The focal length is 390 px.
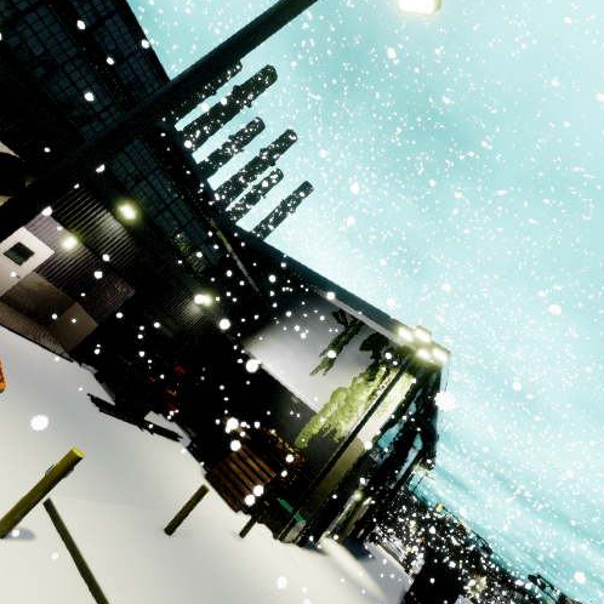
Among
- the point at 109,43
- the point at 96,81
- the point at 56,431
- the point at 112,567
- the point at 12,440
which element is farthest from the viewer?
the point at 109,43

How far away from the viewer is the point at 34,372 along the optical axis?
1154 centimetres

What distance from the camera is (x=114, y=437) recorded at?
38.8 feet

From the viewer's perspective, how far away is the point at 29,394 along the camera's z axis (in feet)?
33.0

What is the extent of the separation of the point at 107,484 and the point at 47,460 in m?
1.49

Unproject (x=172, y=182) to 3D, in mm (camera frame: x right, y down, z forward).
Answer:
(-4831, -4529, 15207)

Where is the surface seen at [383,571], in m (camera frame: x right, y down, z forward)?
(6.26, 20.30, 28.57)

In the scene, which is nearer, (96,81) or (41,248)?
(96,81)

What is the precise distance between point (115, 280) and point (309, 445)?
13387 millimetres

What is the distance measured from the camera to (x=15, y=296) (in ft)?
49.7

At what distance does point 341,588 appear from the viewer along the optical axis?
15412mm

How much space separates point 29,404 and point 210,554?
18.1ft

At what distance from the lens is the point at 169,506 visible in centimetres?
1040

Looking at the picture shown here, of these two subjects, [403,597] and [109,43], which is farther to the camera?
[403,597]

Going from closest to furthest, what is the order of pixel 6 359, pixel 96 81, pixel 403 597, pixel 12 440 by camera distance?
pixel 12 440 → pixel 6 359 → pixel 96 81 → pixel 403 597

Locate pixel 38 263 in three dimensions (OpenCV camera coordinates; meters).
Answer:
(-9.71, -1.40, 15.20)

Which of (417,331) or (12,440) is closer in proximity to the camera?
(12,440)

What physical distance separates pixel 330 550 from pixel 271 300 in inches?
553

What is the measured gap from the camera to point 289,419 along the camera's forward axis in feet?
76.6

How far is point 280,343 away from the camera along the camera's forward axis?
21.6 meters

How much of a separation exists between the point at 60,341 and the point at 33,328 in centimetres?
112

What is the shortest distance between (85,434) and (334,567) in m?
13.5

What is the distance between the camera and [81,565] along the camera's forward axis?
5.98 meters
